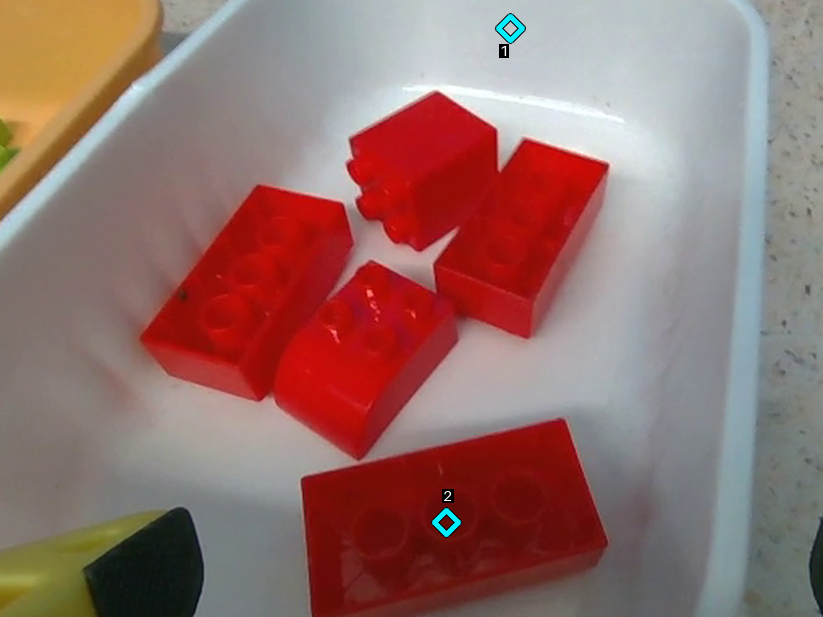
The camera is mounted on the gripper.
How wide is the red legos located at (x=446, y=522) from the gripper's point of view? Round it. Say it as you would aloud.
Three centimetres.
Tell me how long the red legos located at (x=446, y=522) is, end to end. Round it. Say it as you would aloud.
Six centimetres.
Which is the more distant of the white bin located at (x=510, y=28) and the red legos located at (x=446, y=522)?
The white bin.
